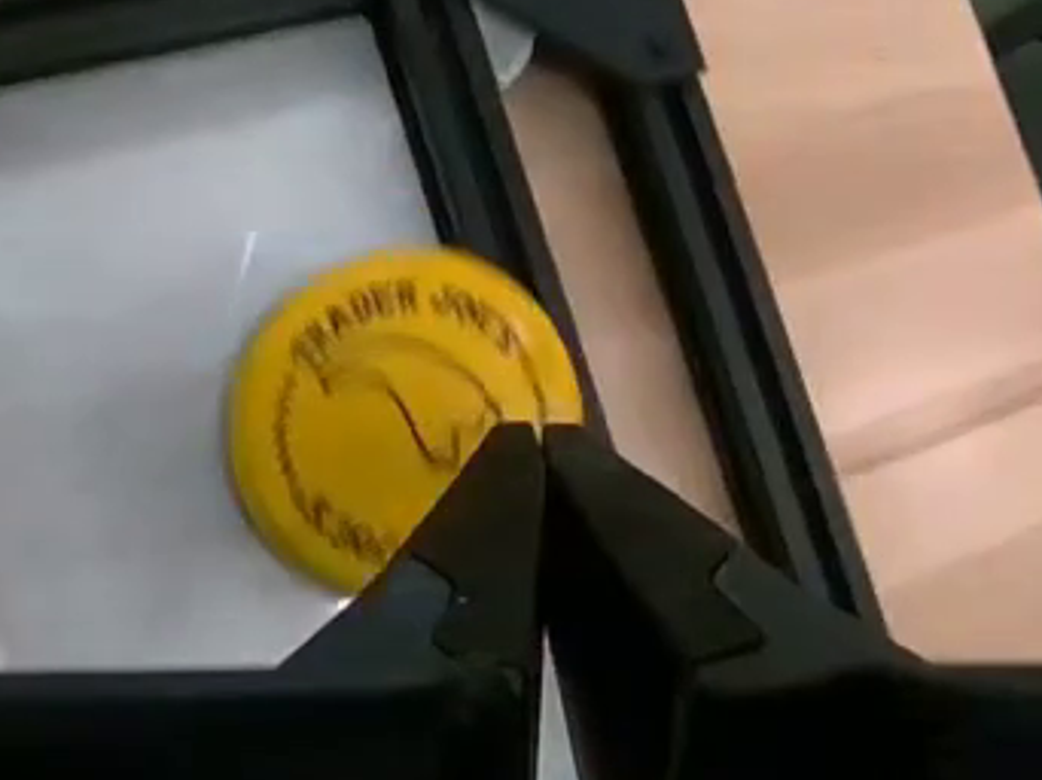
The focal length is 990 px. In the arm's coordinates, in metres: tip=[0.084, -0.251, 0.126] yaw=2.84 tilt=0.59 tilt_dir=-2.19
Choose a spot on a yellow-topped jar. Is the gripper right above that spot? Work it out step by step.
Yellow-topped jar: pixel (394, 415)
Going straight down, the gripper lands at: (397, 482)
Gap right in the picture ~ -0.001 m
Gap up in the picture ~ 0.014 m
Picture right, in the arm's axes = (cos(yaw), sin(yaw)) = (cos(2.84), sin(2.84)) = (-0.955, 0.297)
Picture up, in the arm's axes = (-sin(yaw), cos(yaw)) = (-0.297, -0.955)
Move = gap right * picture right + gap up * picture up = -0.001 * (-0.955, 0.297) + 0.014 * (-0.297, -0.955) = (-0.003, -0.014) m
Goal = tip + move = (0.084, -0.251) + (-0.003, -0.014) = (0.081, -0.265) m
Distance to move = sqrt((-0.003)**2 + (-0.014)**2) = 0.014 m
Lined up (within 0.02 m)? 0.014 < 0.02, so yes
